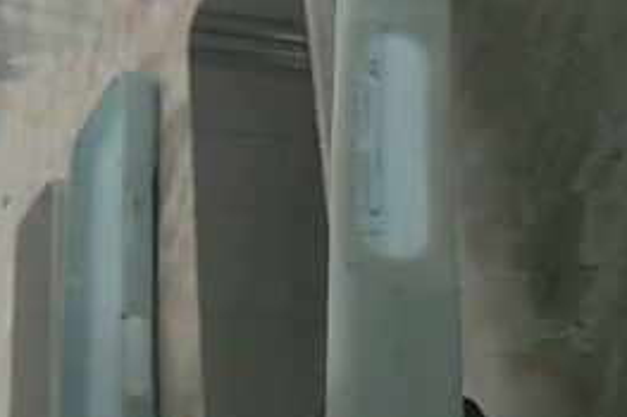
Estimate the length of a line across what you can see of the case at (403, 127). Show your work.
True size ~ 1.0 cm
Edge pixels: (333, 128), (452, 127)
Apparent size = sqrt((452 - 333)**2 + (128 - 127)**2) = 119 px
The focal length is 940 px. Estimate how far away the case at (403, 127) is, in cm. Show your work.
Distance from the camera = focal length * true size / apparent size = 940 * 1.0 / 119 = 7.9 cm
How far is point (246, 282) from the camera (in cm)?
22.8
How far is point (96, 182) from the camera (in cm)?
35.7
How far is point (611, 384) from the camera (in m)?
0.127
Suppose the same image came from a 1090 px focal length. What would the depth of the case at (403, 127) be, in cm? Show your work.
Distance from the camera = focal length * true size / apparent size = 1090 * 1.0 / 119 = 9.2 cm
